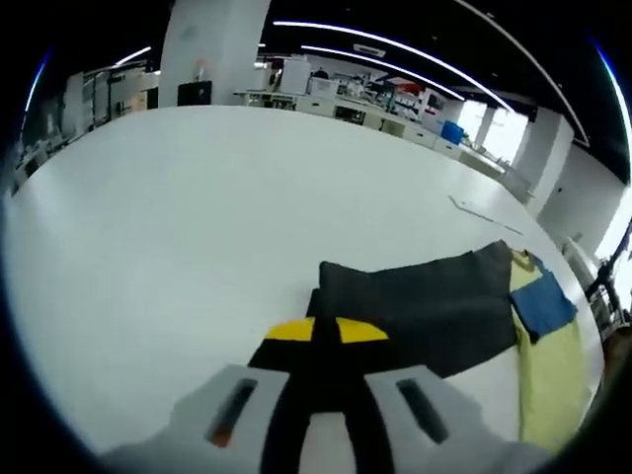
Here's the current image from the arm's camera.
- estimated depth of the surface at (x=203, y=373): 8.9 cm.
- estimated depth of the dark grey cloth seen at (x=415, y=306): 15.7 cm.
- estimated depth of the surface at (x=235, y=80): 178.3 cm.
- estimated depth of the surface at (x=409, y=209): 30.6 cm.
